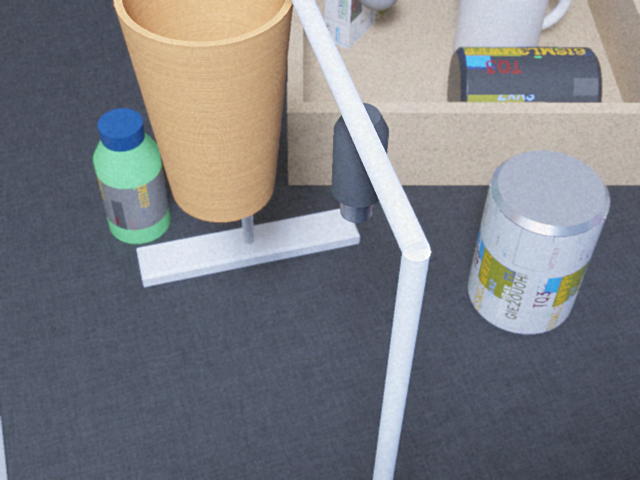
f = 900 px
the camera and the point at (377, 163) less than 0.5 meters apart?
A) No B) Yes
B)
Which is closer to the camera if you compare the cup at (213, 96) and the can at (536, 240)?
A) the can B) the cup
B)
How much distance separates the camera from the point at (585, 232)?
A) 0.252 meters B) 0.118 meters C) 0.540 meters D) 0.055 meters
C)
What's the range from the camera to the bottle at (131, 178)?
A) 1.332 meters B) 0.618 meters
B)
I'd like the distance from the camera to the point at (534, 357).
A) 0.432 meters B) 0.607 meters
B)
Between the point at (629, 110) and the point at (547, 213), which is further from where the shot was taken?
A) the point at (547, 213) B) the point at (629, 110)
B)
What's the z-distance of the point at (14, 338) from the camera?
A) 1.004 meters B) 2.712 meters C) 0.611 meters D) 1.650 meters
C)
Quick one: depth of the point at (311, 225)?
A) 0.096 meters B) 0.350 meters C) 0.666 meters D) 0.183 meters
C)
